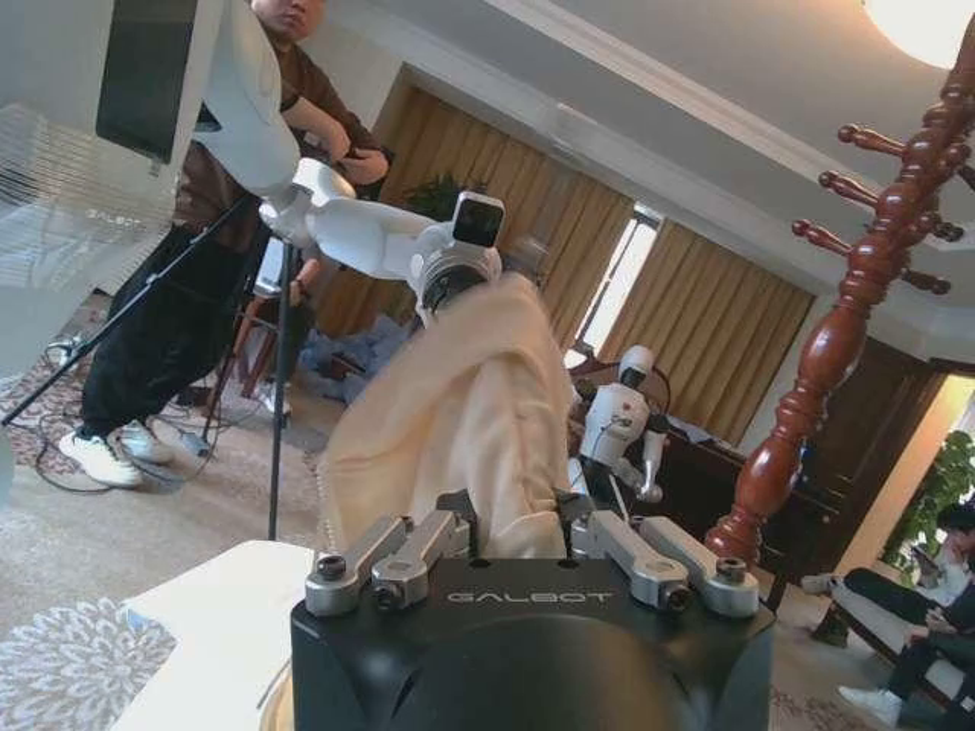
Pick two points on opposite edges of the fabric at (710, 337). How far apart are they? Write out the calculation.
True span: about 149.4 cm
Opposite edges: (629, 294), (775, 372)
Apparent span = sqrt((775 - 629)^2 + (372 - 294)^2) = 166 px
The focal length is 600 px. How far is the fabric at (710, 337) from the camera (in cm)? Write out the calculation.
Distance = focal length * true span / apparent span = 600 * 149.4 / 166 = 540.0 cm
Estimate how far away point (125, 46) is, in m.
0.310
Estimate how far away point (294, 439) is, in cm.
288.6
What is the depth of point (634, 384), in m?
2.950
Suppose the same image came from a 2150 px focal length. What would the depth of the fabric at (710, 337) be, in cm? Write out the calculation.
Distance = focal length * true span / apparent span = 2150 * 149.4 / 166 = 1935.0 cm
